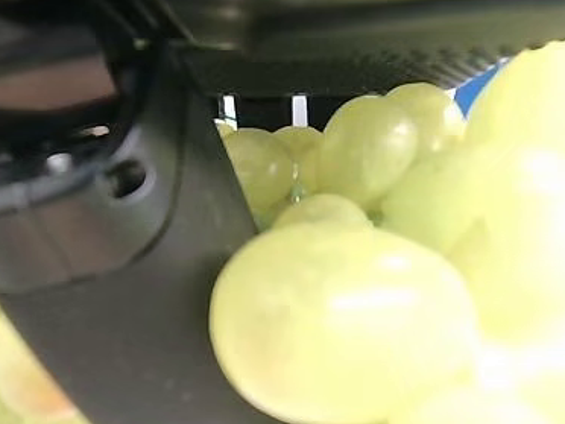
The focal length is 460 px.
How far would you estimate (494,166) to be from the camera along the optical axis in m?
0.067

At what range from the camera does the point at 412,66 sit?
0.078m

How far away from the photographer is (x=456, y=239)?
69 mm

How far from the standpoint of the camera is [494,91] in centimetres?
8.4

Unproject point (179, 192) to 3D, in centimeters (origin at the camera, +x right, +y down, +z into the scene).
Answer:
(-1.3, -0.3, 6.1)

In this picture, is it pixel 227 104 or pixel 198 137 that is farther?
pixel 227 104

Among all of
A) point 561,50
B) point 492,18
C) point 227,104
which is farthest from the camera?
point 227,104

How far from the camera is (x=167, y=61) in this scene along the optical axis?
2.38 inches

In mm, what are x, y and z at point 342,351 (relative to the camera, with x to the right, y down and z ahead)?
(7, 17, 55)

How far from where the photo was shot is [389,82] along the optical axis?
8.9 cm

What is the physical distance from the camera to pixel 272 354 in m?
0.056

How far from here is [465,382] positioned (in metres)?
0.059

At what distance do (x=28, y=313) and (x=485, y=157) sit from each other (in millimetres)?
70

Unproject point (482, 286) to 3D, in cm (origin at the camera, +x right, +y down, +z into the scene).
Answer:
(2.9, 1.1, 6.6)

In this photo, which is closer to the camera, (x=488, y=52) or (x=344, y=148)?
(x=488, y=52)

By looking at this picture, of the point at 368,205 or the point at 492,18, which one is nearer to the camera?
the point at 492,18

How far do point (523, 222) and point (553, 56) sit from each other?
31mm

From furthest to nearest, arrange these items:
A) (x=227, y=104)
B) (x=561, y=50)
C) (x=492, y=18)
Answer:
(x=227, y=104), (x=561, y=50), (x=492, y=18)

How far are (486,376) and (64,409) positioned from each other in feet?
0.233

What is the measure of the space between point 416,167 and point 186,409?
0.056 meters

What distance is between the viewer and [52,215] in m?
0.056

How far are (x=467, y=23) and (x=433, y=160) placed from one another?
24 mm
